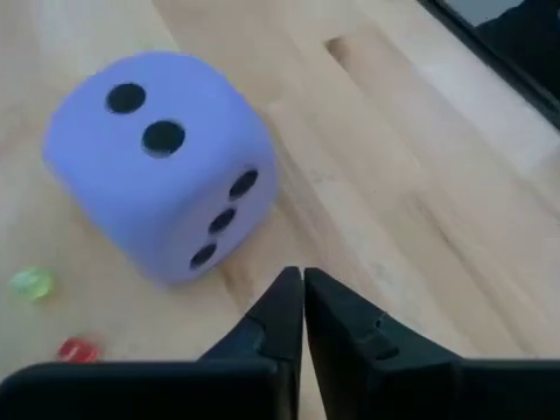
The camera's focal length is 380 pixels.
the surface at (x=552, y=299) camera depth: 21 centimeters
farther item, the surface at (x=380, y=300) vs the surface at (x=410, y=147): the surface at (x=410, y=147)
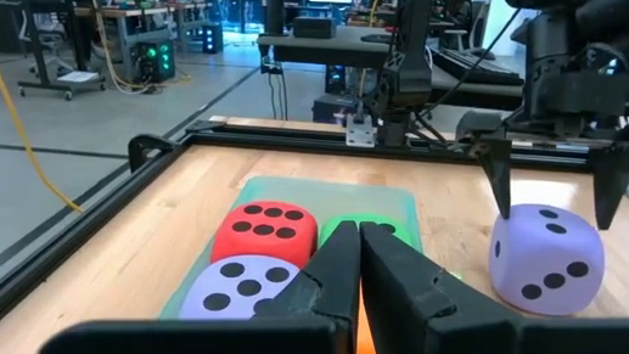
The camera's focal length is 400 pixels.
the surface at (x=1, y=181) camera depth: 227 centimeters
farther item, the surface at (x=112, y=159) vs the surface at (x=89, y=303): the surface at (x=112, y=159)
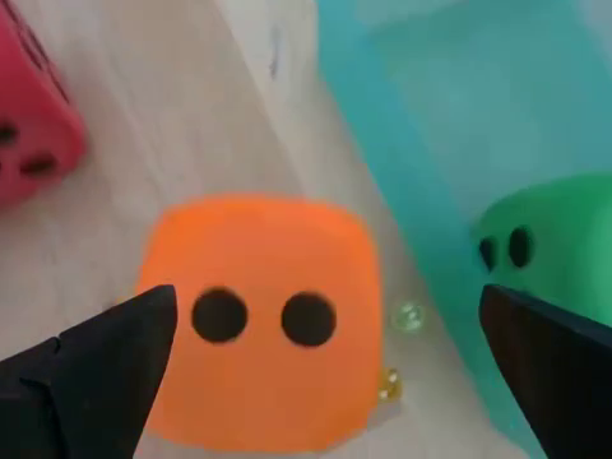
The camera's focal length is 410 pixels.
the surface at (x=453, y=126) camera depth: 22 centimeters
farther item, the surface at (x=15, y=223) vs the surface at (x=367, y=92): the surface at (x=367, y=92)
